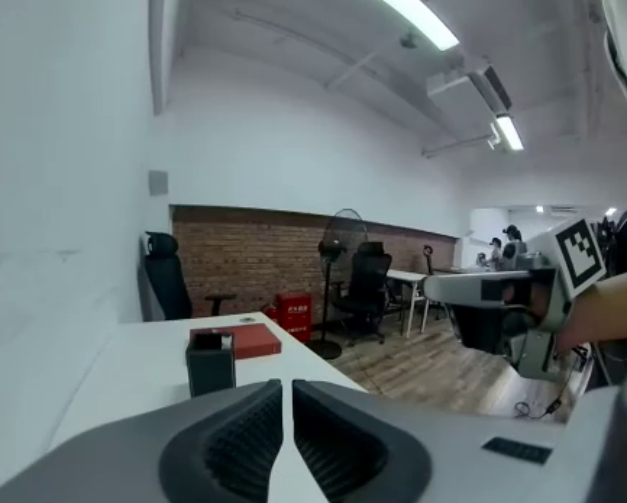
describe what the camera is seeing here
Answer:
A gripper's dark fingers point at a white table holding a dark open-topped container and a flat red item, in an office-like room with black chairs, a standing fan and another gripper device with a square marker on the right.
i need the depth for the red book @ <249, 339>
(Unit: meters) No need to be exact. Number only.
Answer:
0.6
Compute the depth of the spot at pixel <474, 397> in camera coordinates. (Unit: meters) No need to be exact. Number only.
Answer:
1.3
Work out how far the spot at pixel <162, 268> is from the camera's viewpoint. (Unit: meters) No need to be exact. Number only.
Answer:
1.2
camera to the pen holder @ <210, 361> distance pls
(Unit: meters) No need to be exact. Number only.
Answer:
0.3
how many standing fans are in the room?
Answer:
There is one standing fan.
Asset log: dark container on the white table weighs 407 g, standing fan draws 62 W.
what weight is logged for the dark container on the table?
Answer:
407 g
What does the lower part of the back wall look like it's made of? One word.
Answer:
Brick
